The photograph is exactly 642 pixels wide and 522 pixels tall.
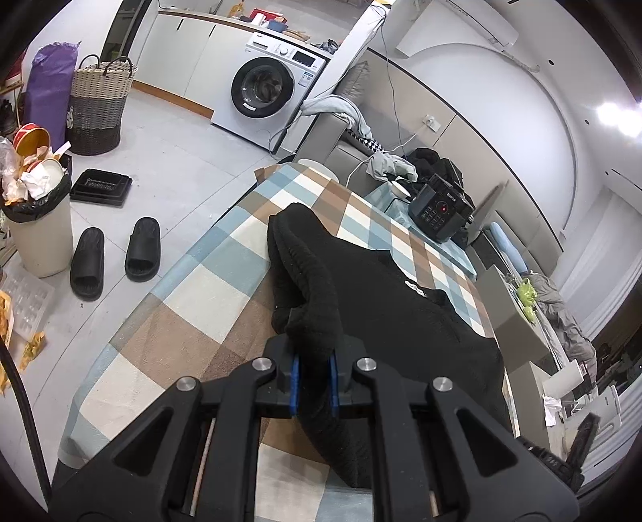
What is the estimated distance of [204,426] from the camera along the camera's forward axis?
6.2 centimetres

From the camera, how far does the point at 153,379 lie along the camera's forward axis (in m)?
0.139

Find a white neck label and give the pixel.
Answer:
(415, 287)

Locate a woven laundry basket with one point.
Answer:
(98, 108)

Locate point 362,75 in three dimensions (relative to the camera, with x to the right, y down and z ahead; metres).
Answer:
(0.370, -1.347, 1.482)

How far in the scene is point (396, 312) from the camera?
31.5 centimetres

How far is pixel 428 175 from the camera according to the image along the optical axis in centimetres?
177.5

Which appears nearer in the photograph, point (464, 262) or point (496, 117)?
point (464, 262)

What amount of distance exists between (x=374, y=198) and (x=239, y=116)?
1.174 metres

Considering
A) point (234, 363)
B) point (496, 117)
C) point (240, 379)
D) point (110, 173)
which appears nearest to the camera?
point (240, 379)

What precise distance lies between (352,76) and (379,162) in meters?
0.748

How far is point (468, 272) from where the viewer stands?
1.106m

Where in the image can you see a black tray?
(100, 186)

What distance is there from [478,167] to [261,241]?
2768 millimetres

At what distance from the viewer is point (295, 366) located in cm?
8.4

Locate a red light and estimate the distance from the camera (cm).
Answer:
(443, 209), 99.2 cm

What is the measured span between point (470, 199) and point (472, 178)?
0.659m

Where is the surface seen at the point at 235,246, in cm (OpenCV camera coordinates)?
(-9.2, -1.1, 28.5)

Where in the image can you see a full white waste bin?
(38, 225)

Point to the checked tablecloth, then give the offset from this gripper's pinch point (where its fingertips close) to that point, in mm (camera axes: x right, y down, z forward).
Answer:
[189, 321], offset (-107, 23, 60)

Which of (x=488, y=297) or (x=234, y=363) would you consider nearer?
(x=234, y=363)

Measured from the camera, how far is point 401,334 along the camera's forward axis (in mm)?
285

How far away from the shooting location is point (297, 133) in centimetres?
164.6
